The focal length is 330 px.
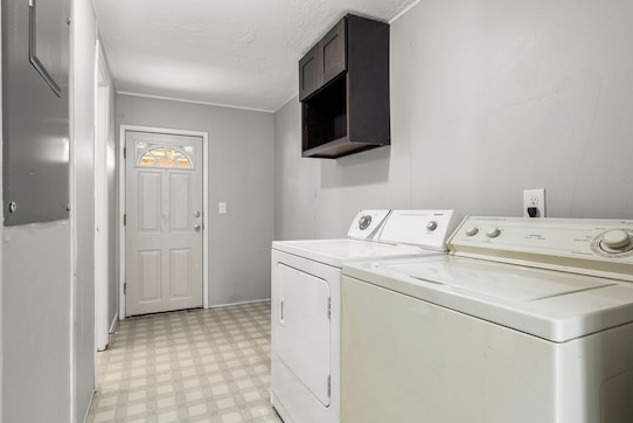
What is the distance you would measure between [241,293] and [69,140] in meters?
2.91

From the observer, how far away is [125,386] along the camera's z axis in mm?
2025

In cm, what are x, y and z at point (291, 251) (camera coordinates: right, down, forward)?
(-13, 19, 160)

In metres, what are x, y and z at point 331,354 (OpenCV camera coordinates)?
(0.05, 0.55, 1.28)

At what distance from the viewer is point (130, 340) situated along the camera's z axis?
2.73 m

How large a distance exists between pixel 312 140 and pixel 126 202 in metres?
2.08

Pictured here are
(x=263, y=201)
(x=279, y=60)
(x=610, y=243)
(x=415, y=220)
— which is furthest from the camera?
(x=263, y=201)

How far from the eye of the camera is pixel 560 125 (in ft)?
4.12

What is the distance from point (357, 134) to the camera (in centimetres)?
195

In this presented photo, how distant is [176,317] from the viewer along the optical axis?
3340mm

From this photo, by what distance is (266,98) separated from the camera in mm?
3527

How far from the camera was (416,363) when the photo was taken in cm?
88

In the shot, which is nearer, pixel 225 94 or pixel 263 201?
pixel 225 94

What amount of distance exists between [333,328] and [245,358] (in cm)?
147

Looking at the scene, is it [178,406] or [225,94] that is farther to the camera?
[225,94]

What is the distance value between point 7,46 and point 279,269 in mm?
1337

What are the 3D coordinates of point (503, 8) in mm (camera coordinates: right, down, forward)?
(791, -860, 1429)

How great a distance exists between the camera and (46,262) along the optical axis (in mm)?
974

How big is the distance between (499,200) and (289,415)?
1.42m

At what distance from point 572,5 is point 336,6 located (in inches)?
44.7

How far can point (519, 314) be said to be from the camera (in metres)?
0.67

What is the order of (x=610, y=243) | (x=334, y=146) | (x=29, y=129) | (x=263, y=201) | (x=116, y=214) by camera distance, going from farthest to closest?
1. (x=263, y=201)
2. (x=116, y=214)
3. (x=334, y=146)
4. (x=610, y=243)
5. (x=29, y=129)

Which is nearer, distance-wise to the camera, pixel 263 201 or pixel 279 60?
pixel 279 60
